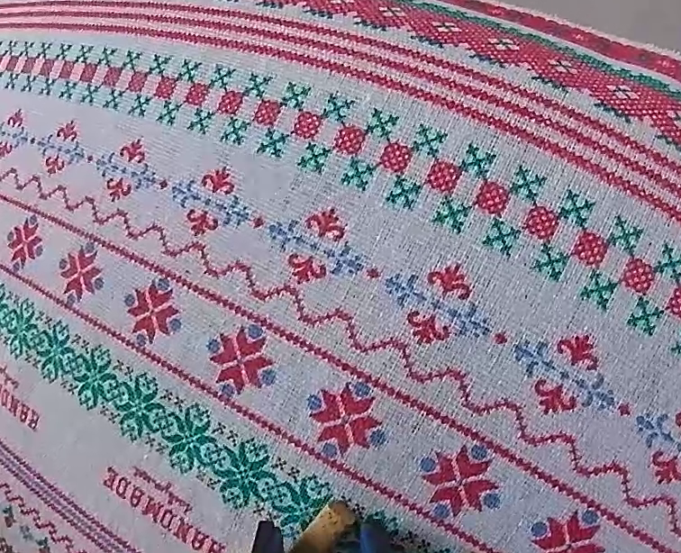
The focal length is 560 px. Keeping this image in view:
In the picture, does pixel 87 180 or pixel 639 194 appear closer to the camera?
pixel 639 194

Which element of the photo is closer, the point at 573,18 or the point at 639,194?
the point at 639,194

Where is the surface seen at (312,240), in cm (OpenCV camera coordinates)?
(-0.6, -0.8, 12.7)

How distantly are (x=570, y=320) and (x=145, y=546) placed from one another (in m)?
0.125

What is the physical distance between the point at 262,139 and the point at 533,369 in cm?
8.2

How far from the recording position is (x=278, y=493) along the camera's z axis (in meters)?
0.125

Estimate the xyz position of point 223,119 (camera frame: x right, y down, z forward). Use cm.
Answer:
(-2.9, -4.1, 13.7)

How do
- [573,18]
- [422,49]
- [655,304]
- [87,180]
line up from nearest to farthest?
[655,304] < [422,49] < [87,180] < [573,18]

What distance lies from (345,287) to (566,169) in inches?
2.17

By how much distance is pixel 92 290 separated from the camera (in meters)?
0.147

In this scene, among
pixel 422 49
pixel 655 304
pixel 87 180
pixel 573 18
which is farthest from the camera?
pixel 573 18

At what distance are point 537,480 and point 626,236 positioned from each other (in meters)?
0.055

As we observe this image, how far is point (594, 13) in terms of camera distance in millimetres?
367

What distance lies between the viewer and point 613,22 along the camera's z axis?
1.188 ft

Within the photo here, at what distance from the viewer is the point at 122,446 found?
0.140 meters

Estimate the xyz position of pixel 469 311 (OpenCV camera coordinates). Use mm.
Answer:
(27, 7, 115)

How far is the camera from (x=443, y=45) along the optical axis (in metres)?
0.124

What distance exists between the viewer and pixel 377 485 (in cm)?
11.8

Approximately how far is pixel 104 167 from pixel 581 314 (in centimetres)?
13.0

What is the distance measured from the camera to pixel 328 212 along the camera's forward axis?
126mm

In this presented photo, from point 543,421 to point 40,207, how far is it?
6.07 inches

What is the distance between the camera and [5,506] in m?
0.155
